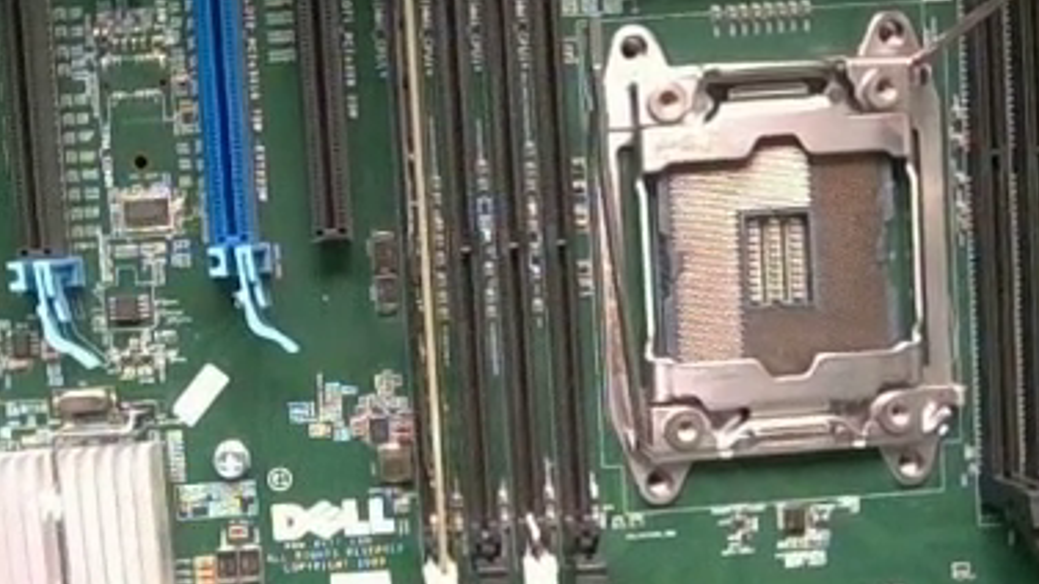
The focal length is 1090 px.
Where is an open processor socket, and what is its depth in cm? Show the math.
Pixel: (778, 257)
Opposite edges: (761, 64), (787, 451)
Size in the image = sqrt((787 - 761)^2 + (451 - 64)^2) = 388 px
True size ≈ 8.3 cm
Depth = focal length * true size / size in the image = 1090 * 8.3 / 388 = 23.3 cm
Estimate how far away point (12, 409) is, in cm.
23.6
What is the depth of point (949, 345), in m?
0.236
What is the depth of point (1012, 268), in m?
0.236
